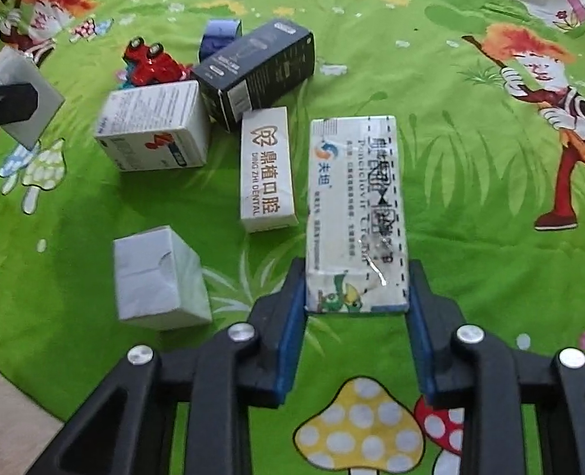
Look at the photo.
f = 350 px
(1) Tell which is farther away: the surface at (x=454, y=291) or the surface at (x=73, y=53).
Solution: The surface at (x=73, y=53)
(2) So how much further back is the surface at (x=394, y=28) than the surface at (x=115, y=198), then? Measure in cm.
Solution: 5 centimeters
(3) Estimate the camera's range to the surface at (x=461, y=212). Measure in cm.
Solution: 19 centimeters
